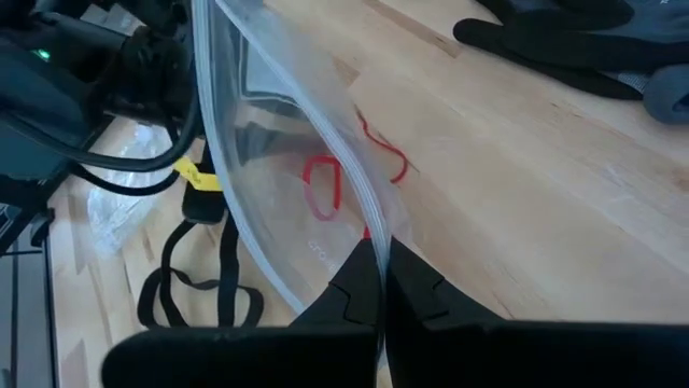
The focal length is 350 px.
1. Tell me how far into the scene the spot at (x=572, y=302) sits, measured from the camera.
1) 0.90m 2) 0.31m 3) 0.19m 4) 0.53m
3
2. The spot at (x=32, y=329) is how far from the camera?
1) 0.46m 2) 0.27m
1
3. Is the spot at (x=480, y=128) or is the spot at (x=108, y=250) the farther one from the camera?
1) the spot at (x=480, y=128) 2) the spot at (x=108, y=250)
2
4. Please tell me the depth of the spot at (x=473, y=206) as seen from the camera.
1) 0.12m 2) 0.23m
2
